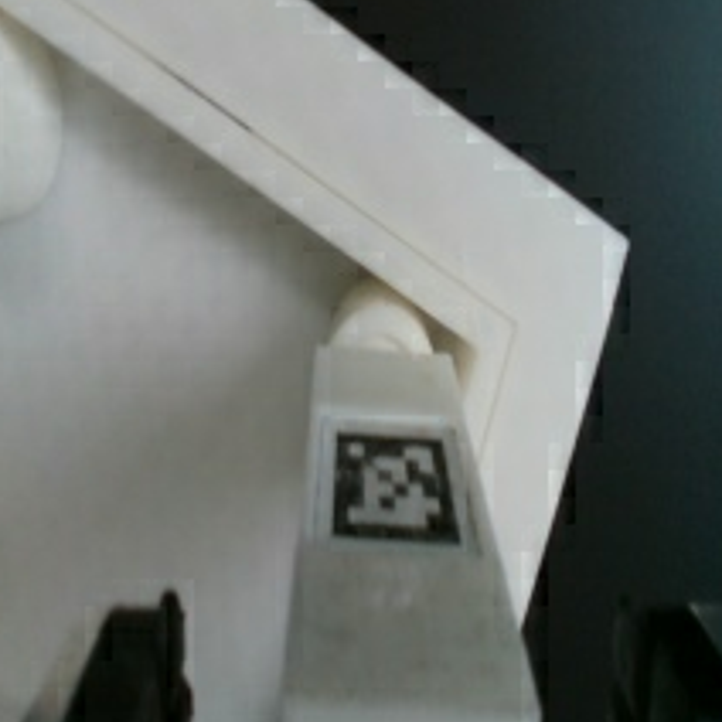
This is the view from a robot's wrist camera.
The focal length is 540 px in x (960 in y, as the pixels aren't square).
In camera coordinates, pixel (182,546) has a depth of 17.1 centimetres.
Pixel (1,178) lies at roughly 13.5 centimetres from the camera.
Of pixel (567,693) and pixel (192,137), the more remote from the camera is pixel (567,693).
Comparing pixel (672,192) with pixel (114,32), the object at greater depth is pixel (672,192).
The segment joining pixel (1,178) and pixel (114,32) has a length of 3.9 centimetres.
